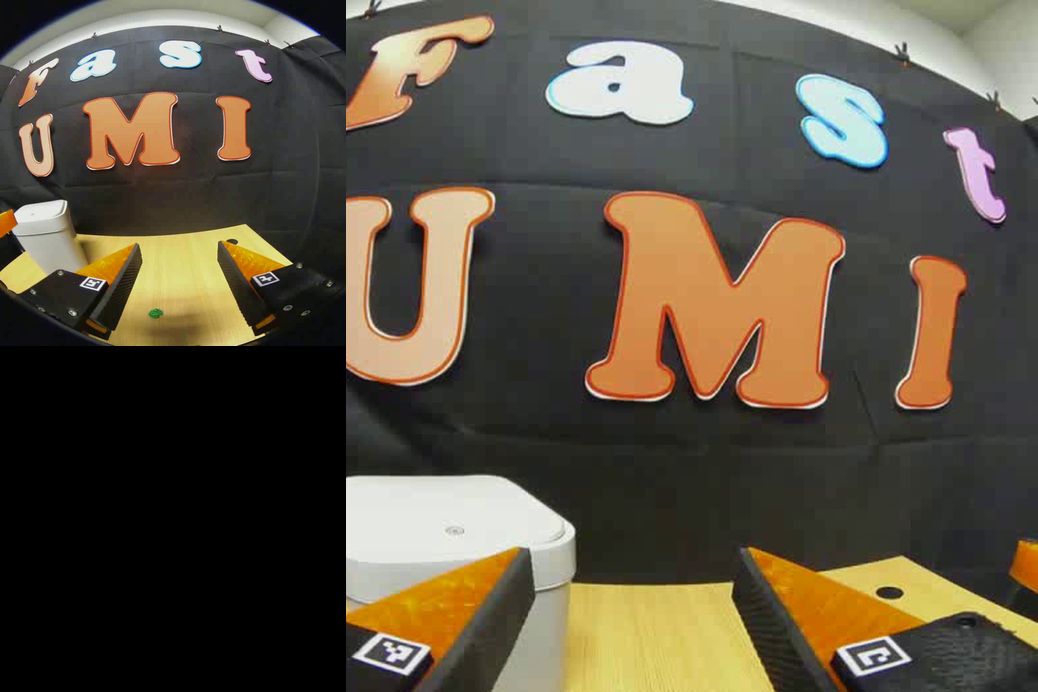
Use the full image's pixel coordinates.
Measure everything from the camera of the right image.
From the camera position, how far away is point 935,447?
75.6cm

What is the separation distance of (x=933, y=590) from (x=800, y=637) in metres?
0.899

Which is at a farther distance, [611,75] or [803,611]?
[611,75]

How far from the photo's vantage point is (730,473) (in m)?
0.678

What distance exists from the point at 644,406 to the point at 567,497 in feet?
0.710

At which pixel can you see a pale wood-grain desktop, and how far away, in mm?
(634, 655), 478 mm

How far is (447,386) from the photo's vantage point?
57.4cm

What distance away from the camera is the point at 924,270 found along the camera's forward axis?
708 mm

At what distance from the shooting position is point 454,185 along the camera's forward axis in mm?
550

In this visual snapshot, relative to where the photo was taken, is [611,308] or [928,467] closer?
[611,308]

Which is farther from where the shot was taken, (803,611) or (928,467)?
(928,467)

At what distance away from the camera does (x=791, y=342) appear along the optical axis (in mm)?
660

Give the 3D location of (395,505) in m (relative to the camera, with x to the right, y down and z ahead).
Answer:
(-0.297, 0.186, 0.325)

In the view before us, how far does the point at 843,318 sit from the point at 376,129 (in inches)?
36.46

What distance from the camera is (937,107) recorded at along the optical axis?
2.521 feet

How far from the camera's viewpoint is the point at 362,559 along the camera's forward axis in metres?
0.205

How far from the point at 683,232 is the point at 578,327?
8.72 inches

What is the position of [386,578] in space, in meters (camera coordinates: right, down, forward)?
(-0.220, 0.198, 0.208)
